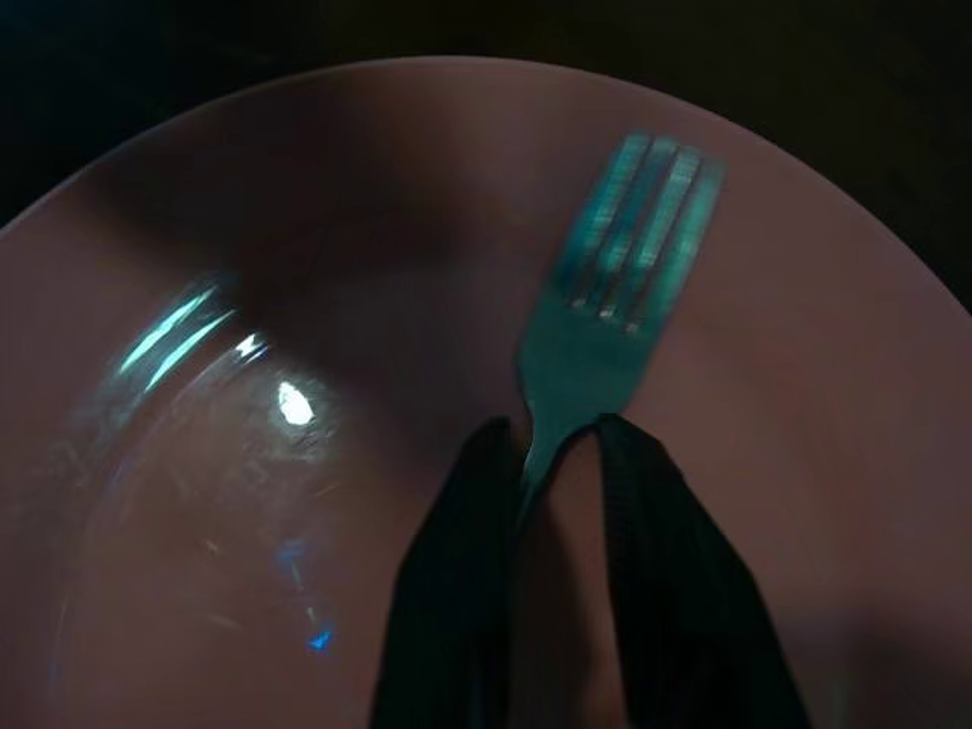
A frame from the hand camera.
How wide do my fingers need to spread to hold the fork? Tell me briefly.
The true width of the fork is 23 millimetres.
I'd like the real length of the fork, please. Use a full sentence.
Measured along its longest side, the fork is about 67 millimetres.
Tell me the distance from the camera to the pink plate. Use a full sentence.
From where the picture was taken, the pink plate is about 105 millimetres away.
